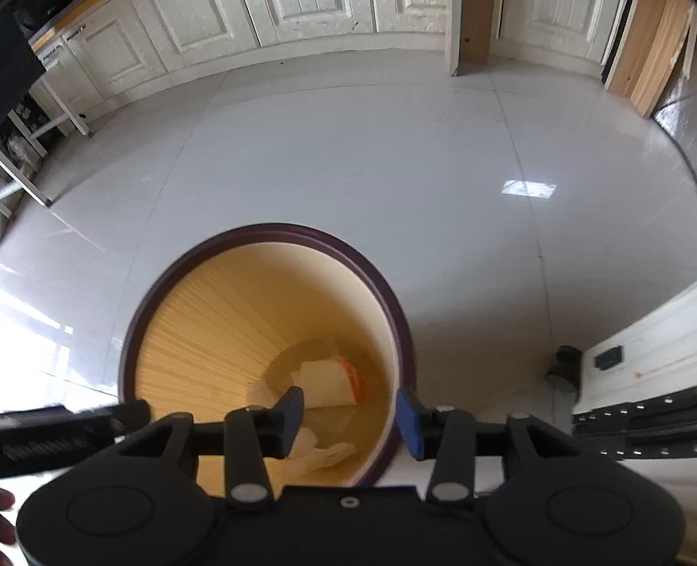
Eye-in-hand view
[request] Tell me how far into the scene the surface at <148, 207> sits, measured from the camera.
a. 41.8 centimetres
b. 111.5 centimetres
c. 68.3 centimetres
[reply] c
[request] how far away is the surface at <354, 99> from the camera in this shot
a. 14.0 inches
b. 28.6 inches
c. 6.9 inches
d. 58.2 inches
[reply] b
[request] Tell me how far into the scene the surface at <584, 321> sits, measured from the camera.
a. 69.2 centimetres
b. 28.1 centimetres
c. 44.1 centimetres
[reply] c
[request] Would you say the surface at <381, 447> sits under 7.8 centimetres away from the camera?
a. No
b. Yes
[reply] a
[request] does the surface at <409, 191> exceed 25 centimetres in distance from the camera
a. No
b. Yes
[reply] b
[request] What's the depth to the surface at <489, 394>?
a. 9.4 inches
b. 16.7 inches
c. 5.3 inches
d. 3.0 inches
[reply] b
